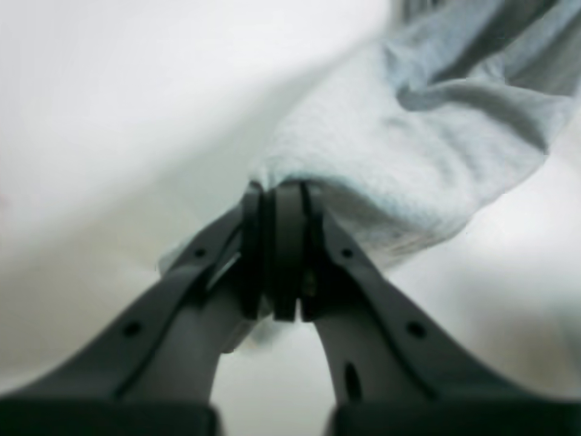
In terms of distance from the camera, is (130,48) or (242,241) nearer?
(242,241)

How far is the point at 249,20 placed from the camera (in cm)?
38.7

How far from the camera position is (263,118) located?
349 mm

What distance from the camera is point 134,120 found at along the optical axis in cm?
33.4

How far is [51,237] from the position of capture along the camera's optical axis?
29.0 centimetres

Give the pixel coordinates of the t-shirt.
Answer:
(405, 151)

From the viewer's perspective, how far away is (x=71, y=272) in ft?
0.931

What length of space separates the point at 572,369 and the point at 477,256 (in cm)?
12.4

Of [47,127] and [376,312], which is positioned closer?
[376,312]

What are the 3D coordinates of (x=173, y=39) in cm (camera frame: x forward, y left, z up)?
(36.9, 13.2, 20.2)

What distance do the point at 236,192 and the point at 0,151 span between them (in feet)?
0.768

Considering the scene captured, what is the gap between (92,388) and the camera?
4.9cm

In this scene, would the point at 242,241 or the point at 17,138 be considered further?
the point at 17,138

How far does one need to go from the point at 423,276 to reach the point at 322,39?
0.949ft

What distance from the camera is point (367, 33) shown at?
0.399 metres

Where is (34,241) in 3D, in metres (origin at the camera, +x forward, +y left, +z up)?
(0.287, 0.232, -0.021)

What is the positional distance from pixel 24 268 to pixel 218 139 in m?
0.212

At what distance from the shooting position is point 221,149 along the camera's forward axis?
0.335m
